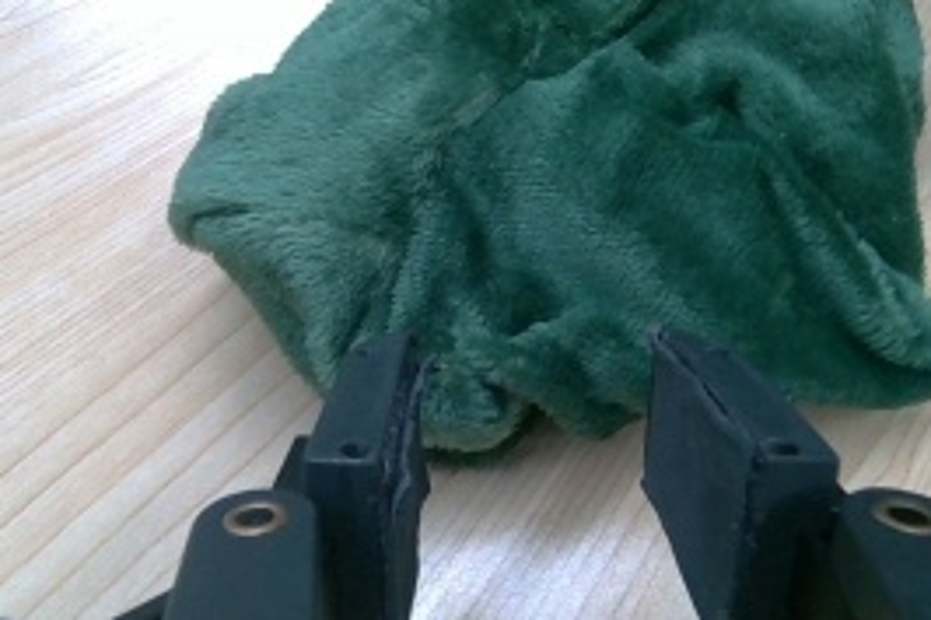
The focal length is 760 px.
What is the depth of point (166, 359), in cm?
17.9
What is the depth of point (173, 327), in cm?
18.4
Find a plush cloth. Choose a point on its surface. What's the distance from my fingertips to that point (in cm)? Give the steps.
Where the fingertips would meet: at (523, 401), depth ≈ 11.4 cm
Plush cloth: at (568, 145), depth ≈ 14.2 cm
Forward = object depth − fingertip depth = 14.2 − 11.4 = 2.8 cm
Right of the fingertips ≈ 1.1 cm
Down from the fingertips ≈ -4.6 cm
Distance = √(forward² + right² + down²) = √(2.8² + 1.1² + (-4.6)²) = 5.5 cm
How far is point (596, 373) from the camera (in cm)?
13.2
